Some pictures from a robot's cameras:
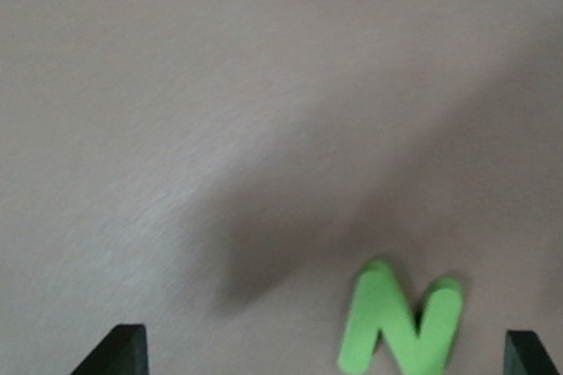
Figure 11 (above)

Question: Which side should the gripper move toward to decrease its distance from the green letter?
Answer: right

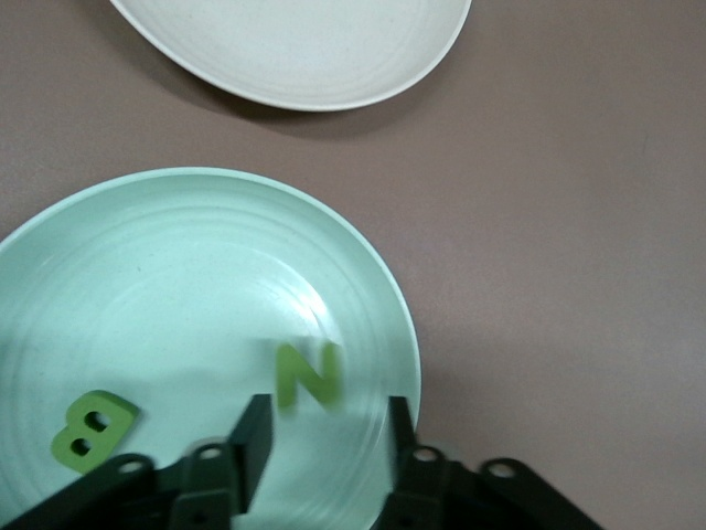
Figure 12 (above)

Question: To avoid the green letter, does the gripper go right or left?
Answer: right

